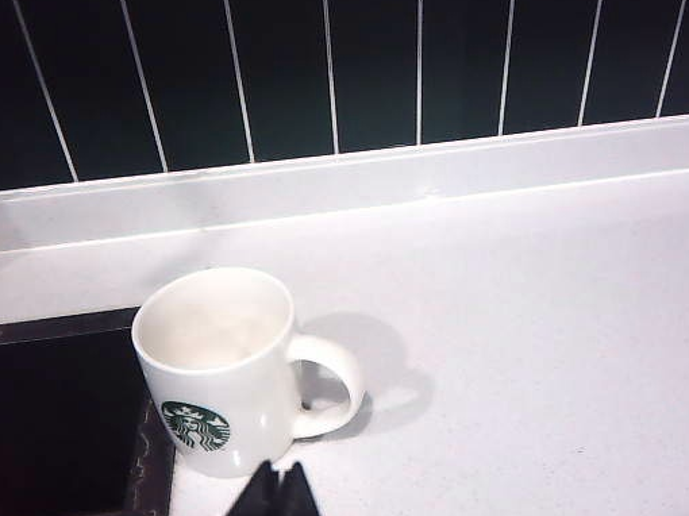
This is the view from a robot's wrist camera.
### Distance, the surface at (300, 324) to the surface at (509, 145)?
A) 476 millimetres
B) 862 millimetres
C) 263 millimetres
C

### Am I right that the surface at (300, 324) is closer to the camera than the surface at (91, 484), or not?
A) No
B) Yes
B

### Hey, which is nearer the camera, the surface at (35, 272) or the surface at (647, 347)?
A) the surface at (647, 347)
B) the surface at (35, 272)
A

